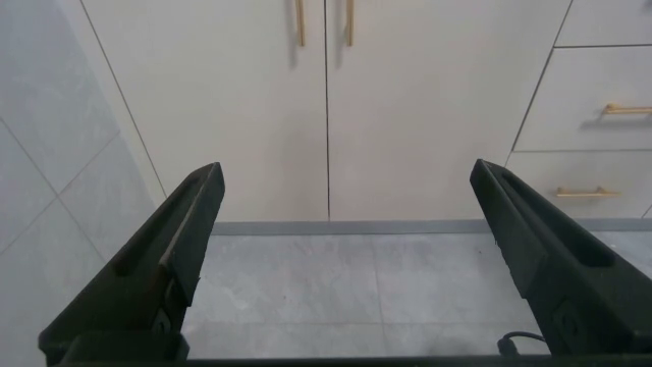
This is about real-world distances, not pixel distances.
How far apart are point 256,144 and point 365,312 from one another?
48.6 centimetres

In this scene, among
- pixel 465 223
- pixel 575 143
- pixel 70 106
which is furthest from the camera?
pixel 465 223

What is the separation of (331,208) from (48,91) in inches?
24.39

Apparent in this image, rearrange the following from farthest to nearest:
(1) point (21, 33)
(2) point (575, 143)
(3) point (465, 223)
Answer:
(3) point (465, 223) → (2) point (575, 143) → (1) point (21, 33)

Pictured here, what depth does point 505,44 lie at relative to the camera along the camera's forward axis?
23.60 inches

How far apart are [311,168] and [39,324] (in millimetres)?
560

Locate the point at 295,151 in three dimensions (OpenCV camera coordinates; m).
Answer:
(-0.063, -0.085, 0.758)

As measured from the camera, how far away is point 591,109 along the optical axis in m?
0.694

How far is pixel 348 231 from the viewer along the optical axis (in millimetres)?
1012

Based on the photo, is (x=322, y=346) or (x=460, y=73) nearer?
(x=460, y=73)

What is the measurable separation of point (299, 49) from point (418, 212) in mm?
521

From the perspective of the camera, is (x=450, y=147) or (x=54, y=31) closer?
(x=54, y=31)

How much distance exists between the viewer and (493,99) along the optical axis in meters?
0.670

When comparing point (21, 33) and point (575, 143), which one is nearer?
point (21, 33)

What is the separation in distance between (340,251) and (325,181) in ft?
0.835

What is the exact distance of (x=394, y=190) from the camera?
83.8 centimetres

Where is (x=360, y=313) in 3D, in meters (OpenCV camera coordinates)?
(0.090, 0.308, 0.821)

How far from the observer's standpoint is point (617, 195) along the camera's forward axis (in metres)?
0.860

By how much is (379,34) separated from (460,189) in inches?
17.37

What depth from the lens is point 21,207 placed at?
1.580 ft

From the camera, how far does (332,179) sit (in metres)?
0.816

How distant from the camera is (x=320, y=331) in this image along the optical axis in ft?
2.580

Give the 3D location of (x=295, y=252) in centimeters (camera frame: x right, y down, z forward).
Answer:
(-8.1, 18.6, 97.5)
